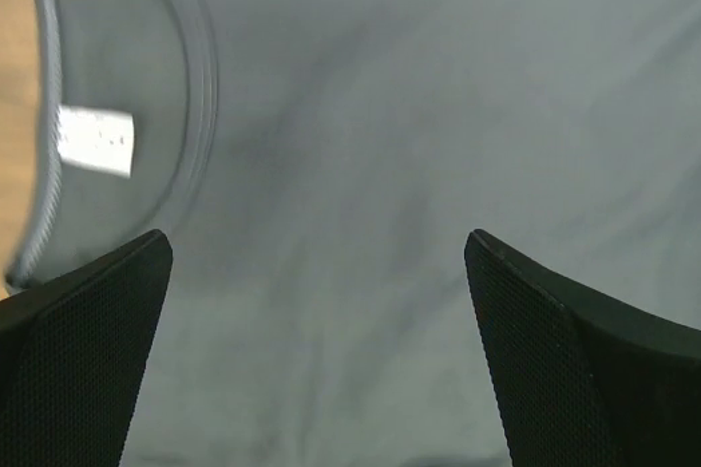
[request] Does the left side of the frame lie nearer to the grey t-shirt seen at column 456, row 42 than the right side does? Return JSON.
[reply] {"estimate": "no"}
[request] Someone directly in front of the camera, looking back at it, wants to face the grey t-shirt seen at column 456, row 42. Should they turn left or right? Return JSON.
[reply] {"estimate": "left"}
